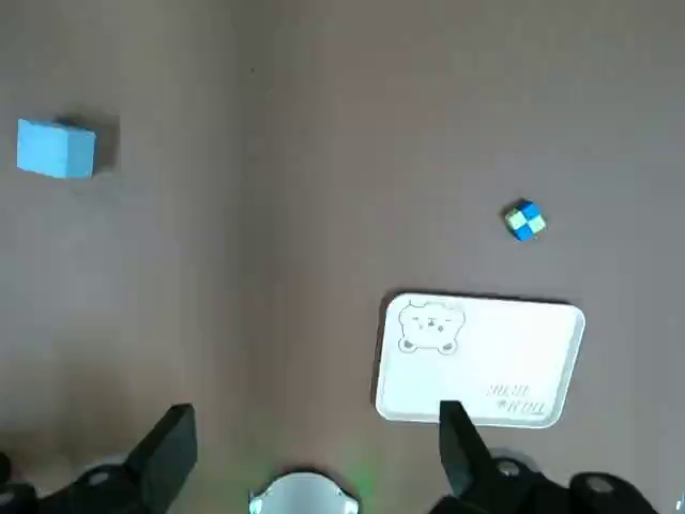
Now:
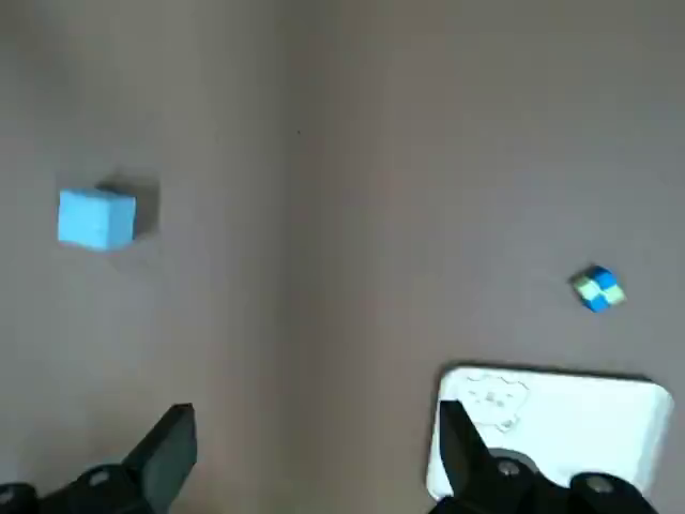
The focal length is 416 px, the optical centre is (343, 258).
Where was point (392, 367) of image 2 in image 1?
[342, 295]
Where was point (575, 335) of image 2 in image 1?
[505, 263]
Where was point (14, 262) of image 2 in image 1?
out of view
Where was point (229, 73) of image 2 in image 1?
[183, 11]
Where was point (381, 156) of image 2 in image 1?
[328, 95]
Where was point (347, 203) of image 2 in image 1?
[297, 140]
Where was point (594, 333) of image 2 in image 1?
[522, 261]
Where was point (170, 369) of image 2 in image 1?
[134, 302]
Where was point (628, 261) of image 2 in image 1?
[550, 194]
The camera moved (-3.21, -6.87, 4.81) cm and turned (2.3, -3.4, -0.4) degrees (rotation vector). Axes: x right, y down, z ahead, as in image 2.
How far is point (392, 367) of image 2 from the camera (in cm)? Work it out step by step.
In image 1: (342, 295)
Lens distortion: small
Corrected for the turn = (342, 295) rotated by (-2.3, 3.4, 0.4) degrees = (366, 312)
Parallax in y = 312 − 367 = -55 px
Pixels from centre = 312 − 258 = 54 px
Depth = (focal length × move down − pixels from centre × move ahead) ÷ parallax = (416 × (-6.87) − 54 × 4.81) ÷ (-55) = (-2857.92 − 259.74) ÷ (-55) = -3117.66 ÷ (-55) = 56.7 cm
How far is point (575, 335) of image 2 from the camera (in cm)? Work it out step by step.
In image 1: (505, 263)
Lens distortion: small
Corrected for the turn = (505, 263) rotated by (-2.3, 3.4, 0.4) degrees = (534, 281)
Parallax in y = 281 − 335 = -54 px
Pixels from centre = 281 − 258 = 23 px
Depth = (focal length × move down − pixels from centre × move ahead) ÷ parallax = (416 × (-6.87) − 23 × 4.81) ÷ (-54) = (-2857.92 − 110.63) ÷ (-54) = -2968.55 ÷ (-54) = 55.0 cm
